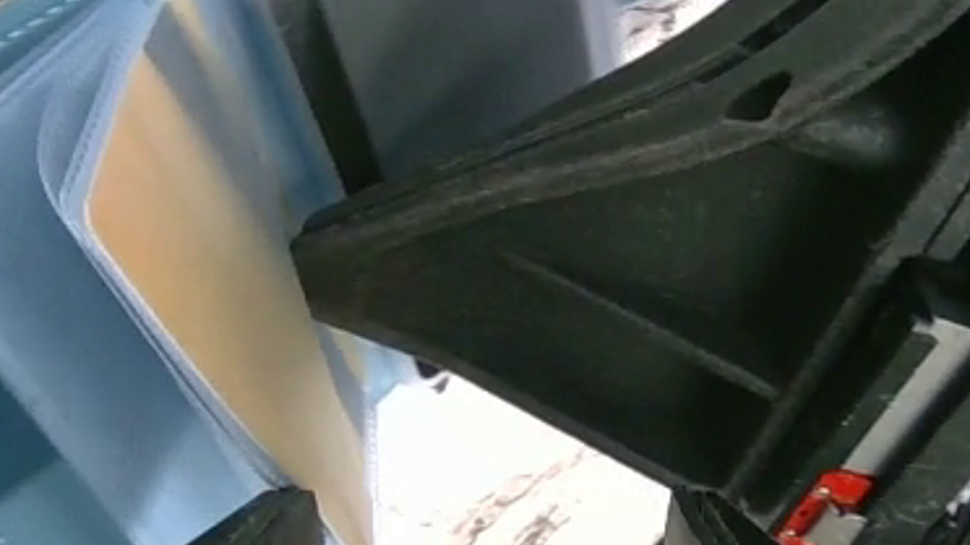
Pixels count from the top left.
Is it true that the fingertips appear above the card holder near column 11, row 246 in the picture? no
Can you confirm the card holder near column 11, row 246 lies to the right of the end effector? no
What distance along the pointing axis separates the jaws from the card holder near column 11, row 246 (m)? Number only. 0.010
